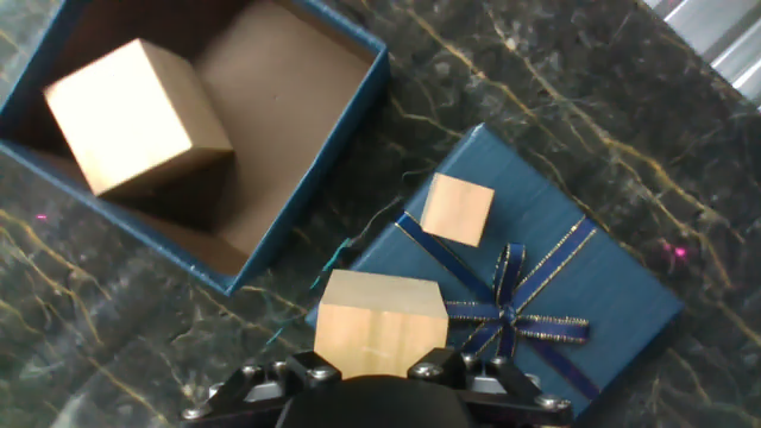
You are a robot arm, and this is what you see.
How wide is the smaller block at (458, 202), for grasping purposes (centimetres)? Roughly 3.1 centimetres
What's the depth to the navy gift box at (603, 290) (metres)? Roughly 0.295 metres
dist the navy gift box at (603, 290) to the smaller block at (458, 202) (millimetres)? Roughly 100 millimetres
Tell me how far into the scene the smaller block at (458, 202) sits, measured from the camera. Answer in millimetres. Roughly 266 millimetres
